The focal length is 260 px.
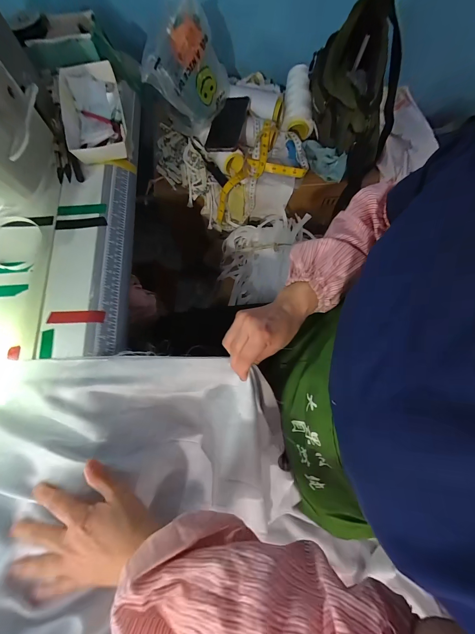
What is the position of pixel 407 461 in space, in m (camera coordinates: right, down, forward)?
(0.124, 0.105, 0.191)

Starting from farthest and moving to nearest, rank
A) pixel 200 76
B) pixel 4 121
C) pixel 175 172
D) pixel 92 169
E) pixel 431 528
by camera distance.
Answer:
pixel 175 172 → pixel 200 76 → pixel 92 169 → pixel 4 121 → pixel 431 528

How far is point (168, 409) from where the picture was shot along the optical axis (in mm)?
395

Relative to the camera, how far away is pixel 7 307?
376 millimetres

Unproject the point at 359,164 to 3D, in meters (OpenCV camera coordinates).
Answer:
(0.277, -0.347, 0.595)

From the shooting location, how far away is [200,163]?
655 millimetres

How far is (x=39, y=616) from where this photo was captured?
262 millimetres

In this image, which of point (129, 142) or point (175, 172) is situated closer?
point (129, 142)

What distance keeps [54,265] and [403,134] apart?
0.816 metres

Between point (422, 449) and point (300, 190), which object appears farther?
point (300, 190)

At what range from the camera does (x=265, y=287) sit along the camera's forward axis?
66.7 centimetres

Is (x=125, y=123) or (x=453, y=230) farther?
(x=125, y=123)

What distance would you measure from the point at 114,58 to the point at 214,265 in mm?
497

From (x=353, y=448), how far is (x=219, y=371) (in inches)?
7.72

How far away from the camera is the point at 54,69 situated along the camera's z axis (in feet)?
1.602

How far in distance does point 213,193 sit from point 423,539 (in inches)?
26.53

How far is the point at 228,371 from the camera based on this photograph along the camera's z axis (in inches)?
14.86

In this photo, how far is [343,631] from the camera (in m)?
0.196

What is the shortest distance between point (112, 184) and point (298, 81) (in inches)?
21.03

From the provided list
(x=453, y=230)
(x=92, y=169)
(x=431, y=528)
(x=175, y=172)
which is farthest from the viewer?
(x=175, y=172)

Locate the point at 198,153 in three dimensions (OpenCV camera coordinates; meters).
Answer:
(-0.098, -0.414, 0.665)

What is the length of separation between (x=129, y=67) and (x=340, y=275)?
1.995ft

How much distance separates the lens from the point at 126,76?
52.2cm
